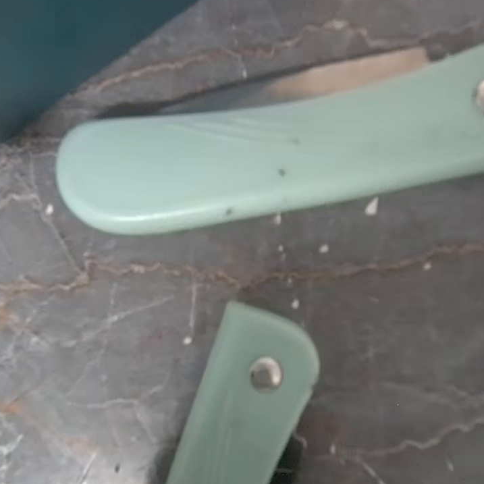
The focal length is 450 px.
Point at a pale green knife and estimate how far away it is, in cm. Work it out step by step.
Position in the image: (381, 123)
Opposite edges: (292, 75), (319, 204)
Apparent span = √((319 - 292)² + (204 - 75)²) = 132 px
Real span ≈ 2.7 cm
Depth = focal length · real span / apparent span = 450 · 2.7 / 132 = 9.2 cm
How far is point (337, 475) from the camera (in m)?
0.097
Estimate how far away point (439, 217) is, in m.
0.094
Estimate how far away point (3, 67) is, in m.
0.082
